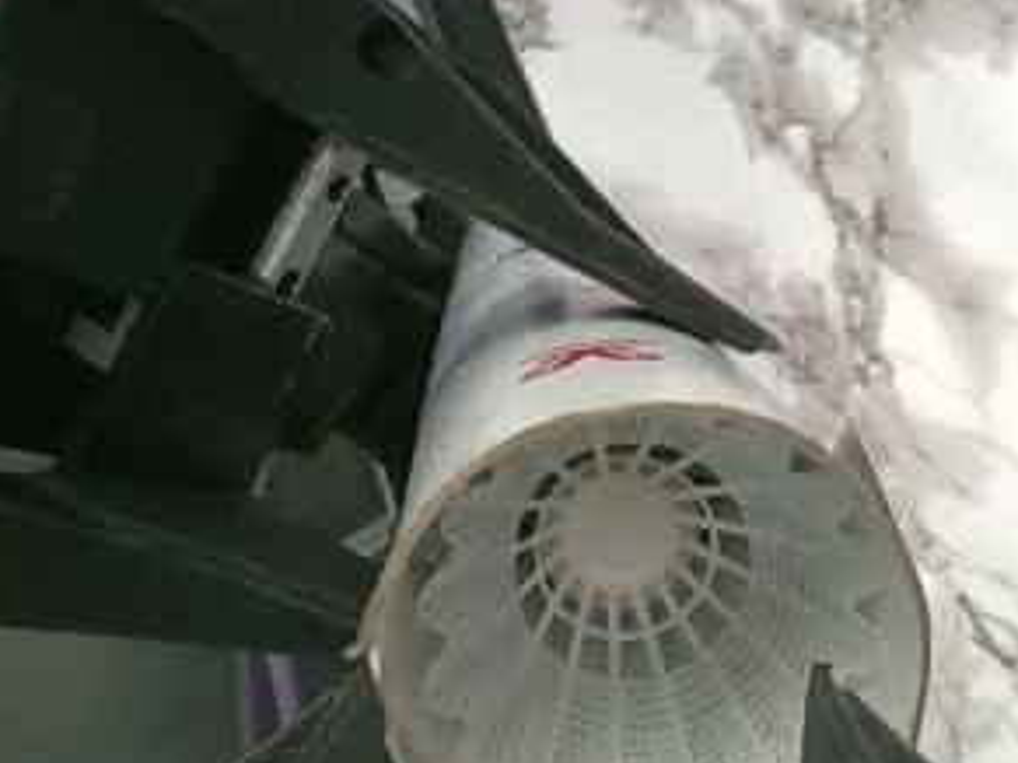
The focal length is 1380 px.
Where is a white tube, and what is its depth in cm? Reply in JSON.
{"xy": [631, 554], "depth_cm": 21.2}
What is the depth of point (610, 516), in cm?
21.0
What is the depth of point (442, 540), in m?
0.172
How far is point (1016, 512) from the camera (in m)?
0.447
